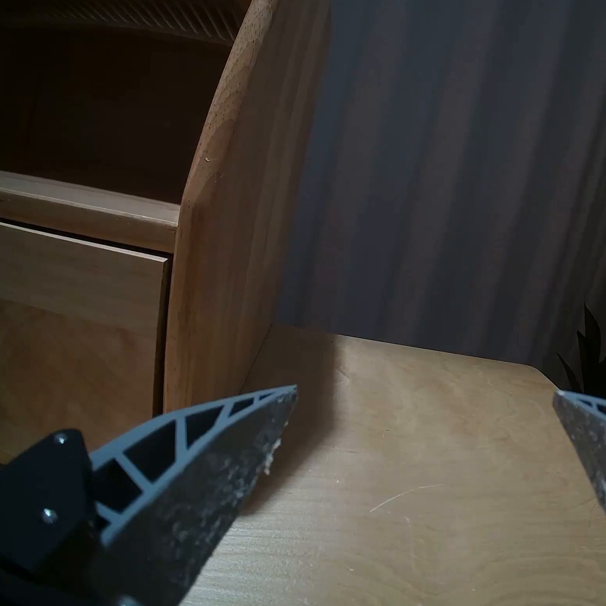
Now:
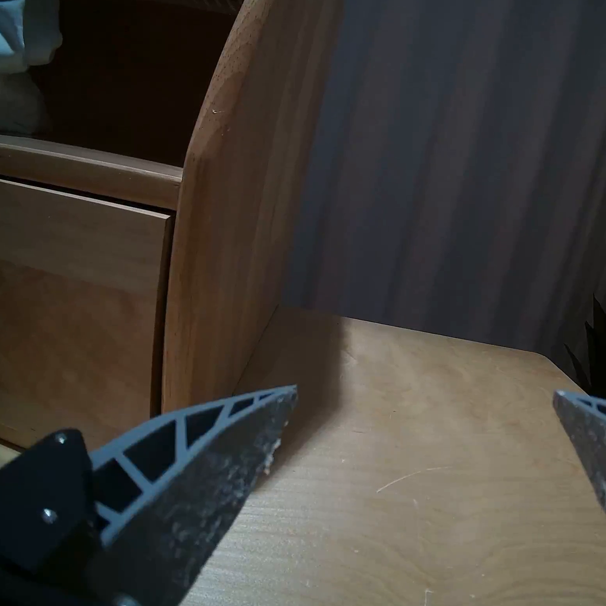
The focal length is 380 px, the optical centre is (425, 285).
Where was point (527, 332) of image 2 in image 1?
[520, 342]
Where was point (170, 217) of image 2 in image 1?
[168, 260]
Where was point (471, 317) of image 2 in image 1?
[464, 328]
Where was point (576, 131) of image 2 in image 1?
[563, 143]
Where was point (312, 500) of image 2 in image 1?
[308, 521]
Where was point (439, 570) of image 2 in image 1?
[431, 585]
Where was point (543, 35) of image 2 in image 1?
[529, 49]
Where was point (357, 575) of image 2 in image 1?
[353, 592]
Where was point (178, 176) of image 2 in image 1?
[174, 221]
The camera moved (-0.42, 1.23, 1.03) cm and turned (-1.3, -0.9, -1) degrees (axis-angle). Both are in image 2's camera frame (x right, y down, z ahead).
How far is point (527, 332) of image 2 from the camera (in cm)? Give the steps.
Match in image 1: (520, 342)
Lens distortion: small
Corrected for the turn = (520, 342) rotated by (1.3, 0.9, 1) degrees = (525, 335)
Disparity in y = 335 - 332 = 3 px, too small to triangulate
Depth ~ 120.0 cm
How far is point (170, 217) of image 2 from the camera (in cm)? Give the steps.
Match in image 1: (168, 260)
Lens distortion: too large to triangulate
Depth ~ 15.6 cm
